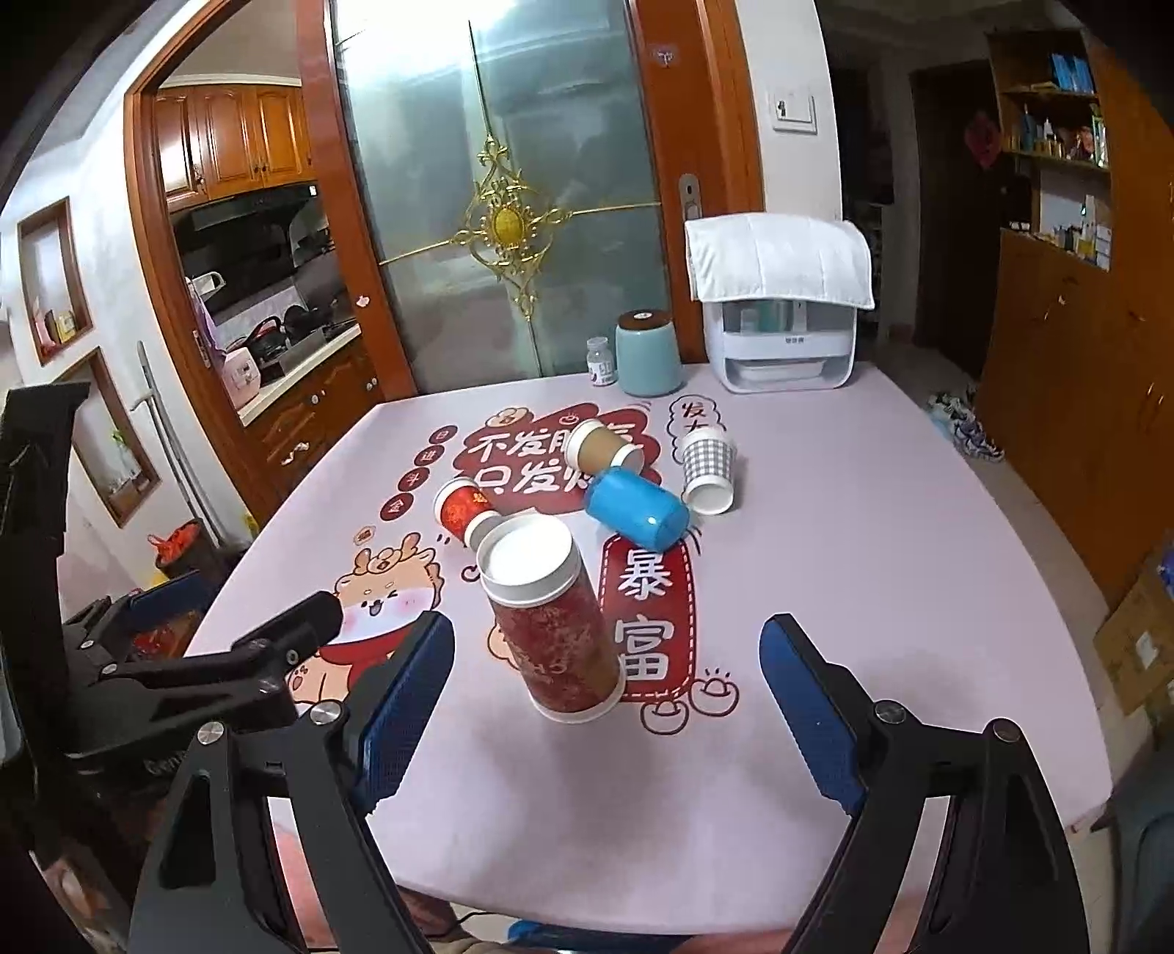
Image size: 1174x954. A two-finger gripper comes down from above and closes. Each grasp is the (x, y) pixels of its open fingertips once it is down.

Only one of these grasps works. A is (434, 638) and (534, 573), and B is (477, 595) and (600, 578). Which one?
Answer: B

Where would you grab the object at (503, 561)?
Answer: [[476, 610], [599, 565]]

